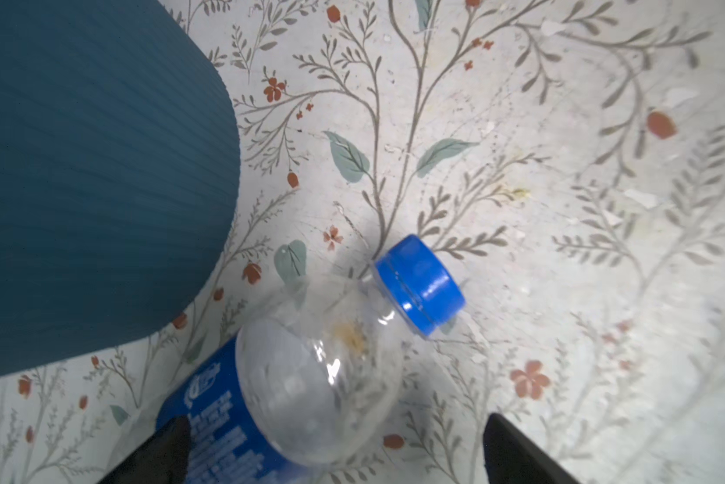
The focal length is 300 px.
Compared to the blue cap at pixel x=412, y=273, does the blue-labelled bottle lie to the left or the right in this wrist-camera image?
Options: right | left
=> left
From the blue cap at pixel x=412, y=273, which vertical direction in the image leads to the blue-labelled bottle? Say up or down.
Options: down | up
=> down
